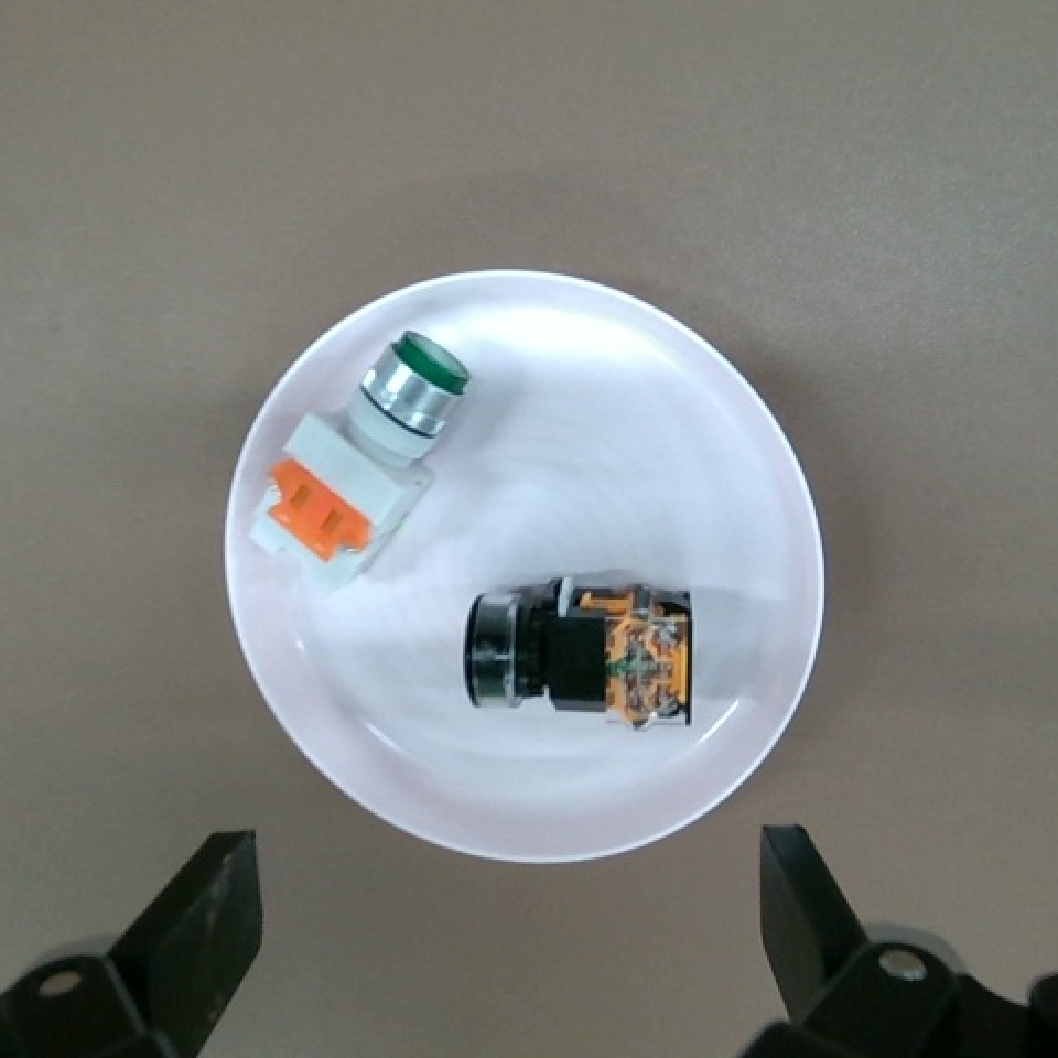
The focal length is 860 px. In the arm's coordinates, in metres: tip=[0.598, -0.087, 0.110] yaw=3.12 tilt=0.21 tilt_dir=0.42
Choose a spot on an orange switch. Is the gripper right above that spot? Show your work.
Orange switch: pixel (578, 653)
Spot straight below the gripper: (581, 677)
Error right in the image: about -0.001 m
Error up in the image: about 0.007 m
Image right, in the arm's axes = (cos(yaw), sin(yaw)) = (cos(3.12), sin(3.12)) = (-1.000, 0.022)
Image up, in the arm's axes = (-sin(yaw), cos(yaw)) = (-0.022, -1.000)
Move = error right * image right + error up * image up = -0.001 * (-1.000, 0.022) + 0.007 * (-0.022, -1.000) = (0.001, -0.007) m
Goal = tip + move = (0.598, -0.087) + (0.001, -0.007) = (0.599, -0.094) m
Length of the move = sqrt(0.001^2 + (-0.007)^2) = 0.007 m
Lined up (within 0.02 m)? 0.007 < 0.02, so yes
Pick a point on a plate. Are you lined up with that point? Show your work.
Plate: pixel (583, 395)
Spot straight below the gripper: (581, 677)
Error right in the image: about -0.004 m
Error up in the image: about 0.079 m
Image right, in the arm's axes = (cos(yaw), sin(yaw)) = (cos(3.12), sin(3.12)) = (-1.000, 0.022)
Image up, in the arm's axes = (-sin(yaw), cos(yaw)) = (-0.022, -1.000)
Move = error right * image right + error up * image up = -0.004 * (-1.000, 0.022) + 0.079 * (-0.022, -1.000) = (0.002, -0.079) m
Goal = tip + move = (0.598, -0.087) + (0.002, -0.079) = (0.600, -0.166) m
Length of the move = sqrt(0.002^2 + (-0.079)^2) = 0.079 m
Lined up (within 0.02 m)? 0.079 >= 0.02, so no
